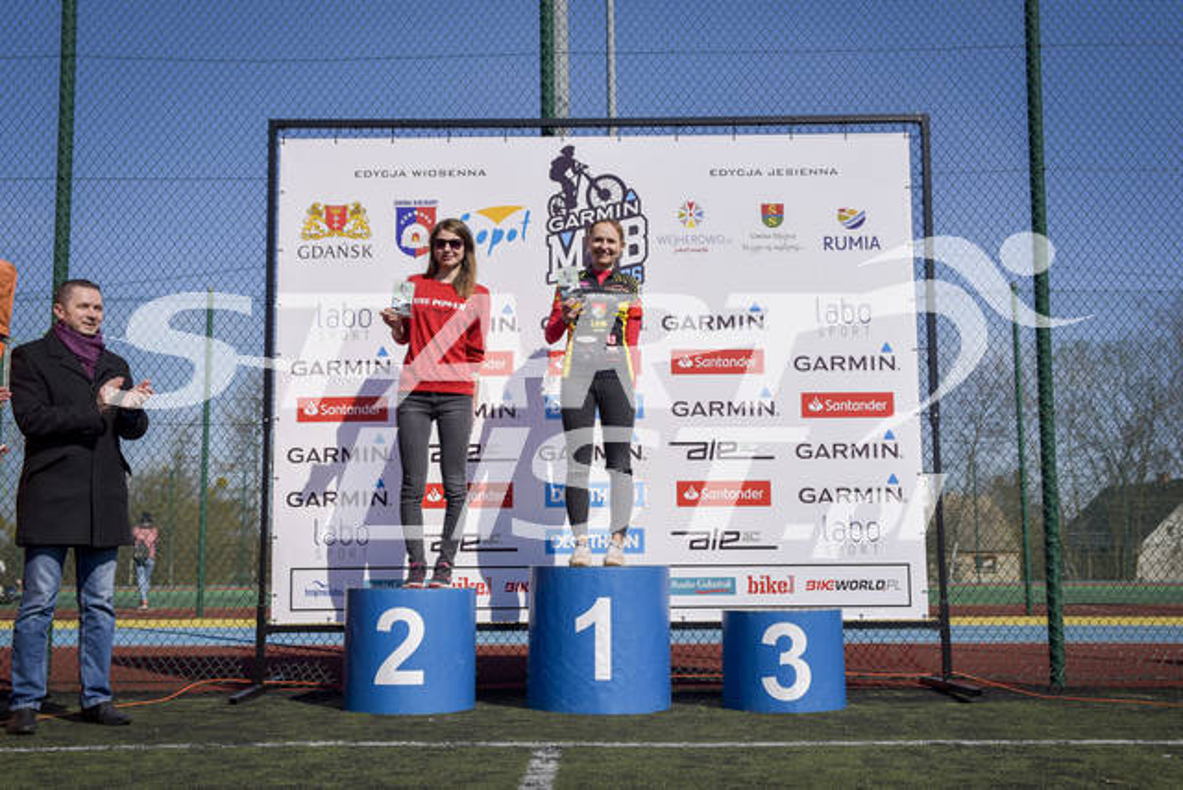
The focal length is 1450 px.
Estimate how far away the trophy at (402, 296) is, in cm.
652.0
